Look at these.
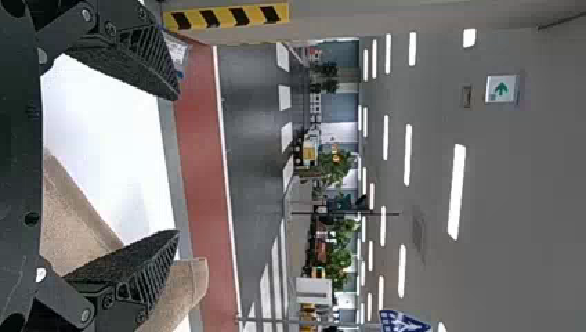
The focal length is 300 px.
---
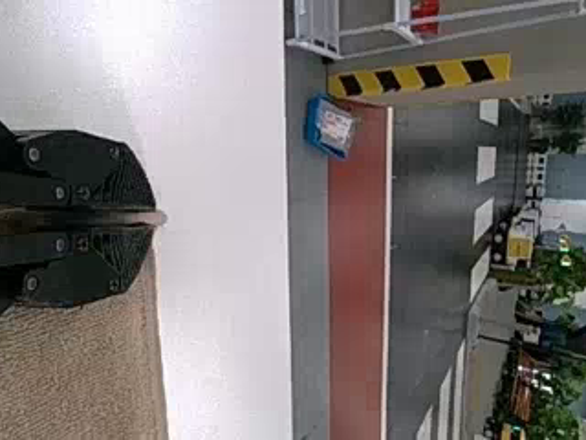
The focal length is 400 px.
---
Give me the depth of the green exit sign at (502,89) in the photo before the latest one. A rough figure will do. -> Approximately 2.6 metres
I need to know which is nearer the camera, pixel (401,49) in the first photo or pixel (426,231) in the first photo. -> Pixel (426,231) in the first photo
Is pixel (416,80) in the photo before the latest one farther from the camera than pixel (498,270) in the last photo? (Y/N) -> N
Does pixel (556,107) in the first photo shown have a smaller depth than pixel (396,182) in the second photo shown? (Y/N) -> Y
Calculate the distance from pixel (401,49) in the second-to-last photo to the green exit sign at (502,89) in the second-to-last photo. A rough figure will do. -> Approximately 4.5 metres
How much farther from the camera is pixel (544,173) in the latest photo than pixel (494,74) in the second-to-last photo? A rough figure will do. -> 9.9 metres
